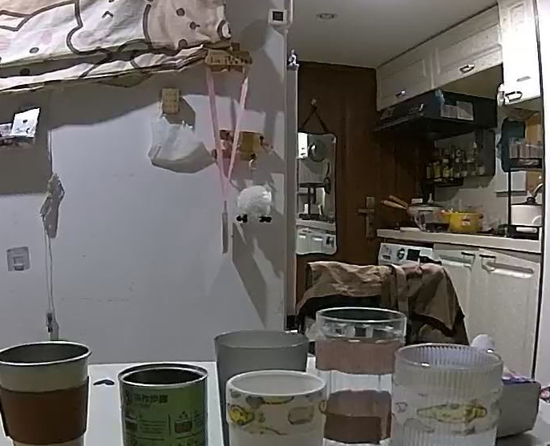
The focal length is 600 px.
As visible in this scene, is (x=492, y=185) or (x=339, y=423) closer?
(x=339, y=423)

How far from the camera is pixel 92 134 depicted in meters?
1.377

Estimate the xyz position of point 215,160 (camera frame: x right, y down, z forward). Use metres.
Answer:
(-0.142, -0.153, 1.436)

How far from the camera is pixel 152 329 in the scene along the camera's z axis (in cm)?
140.7

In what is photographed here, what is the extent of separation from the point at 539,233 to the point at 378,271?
0.980 metres

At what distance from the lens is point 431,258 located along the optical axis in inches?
114.46

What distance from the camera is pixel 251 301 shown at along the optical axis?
1.458 meters

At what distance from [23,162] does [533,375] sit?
186.3 cm

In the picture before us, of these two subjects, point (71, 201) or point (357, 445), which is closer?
point (357, 445)

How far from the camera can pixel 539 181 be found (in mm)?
2546

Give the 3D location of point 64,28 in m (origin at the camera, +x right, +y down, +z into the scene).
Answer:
(-0.491, -0.489, 1.328)

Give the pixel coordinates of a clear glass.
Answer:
(357, 391)

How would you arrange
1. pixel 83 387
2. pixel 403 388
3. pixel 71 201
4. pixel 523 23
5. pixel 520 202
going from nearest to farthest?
pixel 403 388, pixel 83 387, pixel 71 201, pixel 523 23, pixel 520 202

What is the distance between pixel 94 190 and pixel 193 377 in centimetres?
98.4

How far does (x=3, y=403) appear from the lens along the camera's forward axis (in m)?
0.413

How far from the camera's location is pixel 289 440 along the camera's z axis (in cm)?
34.2

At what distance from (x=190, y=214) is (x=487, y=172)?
2.238 meters

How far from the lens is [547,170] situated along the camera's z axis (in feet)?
6.677
